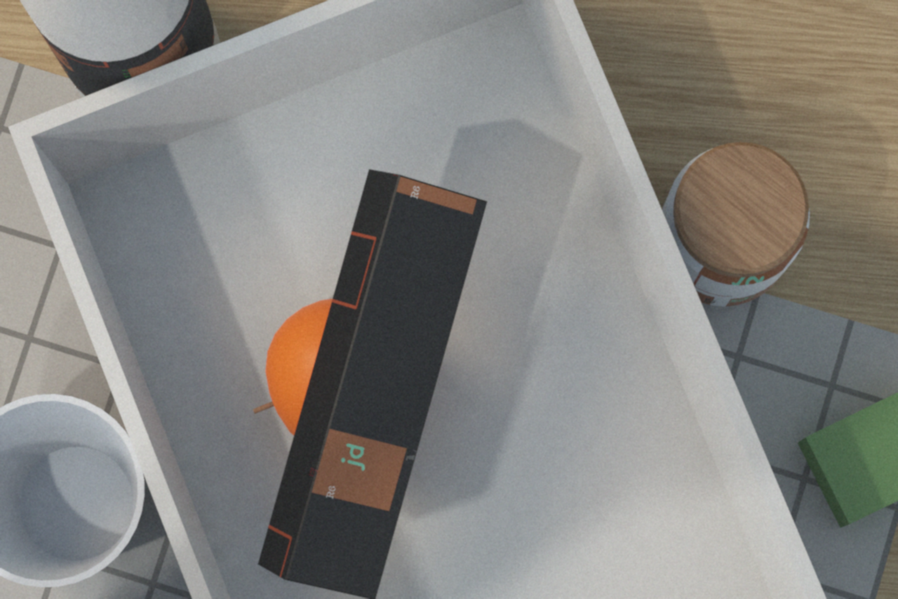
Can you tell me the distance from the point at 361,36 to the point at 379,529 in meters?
0.238

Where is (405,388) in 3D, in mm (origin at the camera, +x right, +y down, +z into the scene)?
(-20, 41, 1216)

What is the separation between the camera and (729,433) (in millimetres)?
1222

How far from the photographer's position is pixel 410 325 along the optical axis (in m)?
1.213

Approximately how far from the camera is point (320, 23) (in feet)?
4.027

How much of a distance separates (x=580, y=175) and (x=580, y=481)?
0.500 feet

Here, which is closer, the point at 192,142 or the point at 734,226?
the point at 734,226

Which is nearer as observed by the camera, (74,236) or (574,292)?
(74,236)

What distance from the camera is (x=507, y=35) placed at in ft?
4.408

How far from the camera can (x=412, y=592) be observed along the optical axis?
4.280ft

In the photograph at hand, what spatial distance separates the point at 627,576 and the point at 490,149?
8.73 inches

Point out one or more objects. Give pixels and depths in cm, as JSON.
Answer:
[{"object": "jar", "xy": [737, 221], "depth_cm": 123.4}, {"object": "cup", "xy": [64, 490], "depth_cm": 131.1}]

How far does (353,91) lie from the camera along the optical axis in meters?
1.340

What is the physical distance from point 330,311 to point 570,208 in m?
0.160

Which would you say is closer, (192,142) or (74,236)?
(74,236)

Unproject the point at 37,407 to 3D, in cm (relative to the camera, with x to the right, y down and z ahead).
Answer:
(-18.9, 4.9, 123.4)

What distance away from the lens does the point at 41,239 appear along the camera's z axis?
4.371ft

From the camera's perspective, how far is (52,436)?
4.226ft
